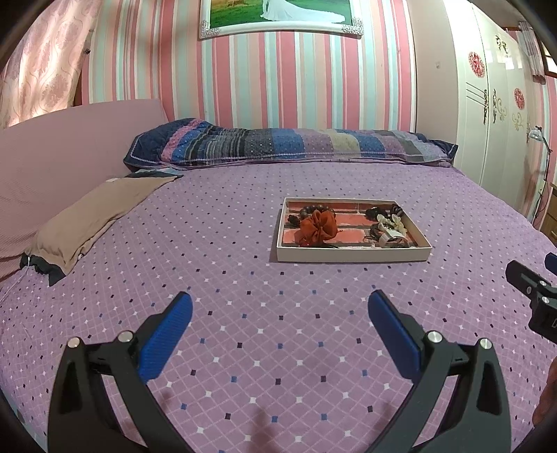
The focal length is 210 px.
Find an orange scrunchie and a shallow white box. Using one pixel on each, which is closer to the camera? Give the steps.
Orange scrunchie: at (318, 228), depth ≈ 45.7 cm
Shallow white box: at (364, 253), depth ≈ 39.2 cm
Compare the depths: 39.2 < 45.7
Closer to the camera: shallow white box
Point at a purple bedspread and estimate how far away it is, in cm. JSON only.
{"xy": [279, 363], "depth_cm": 23.1}
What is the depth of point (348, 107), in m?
1.540
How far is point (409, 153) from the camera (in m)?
1.140
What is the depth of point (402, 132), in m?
1.441
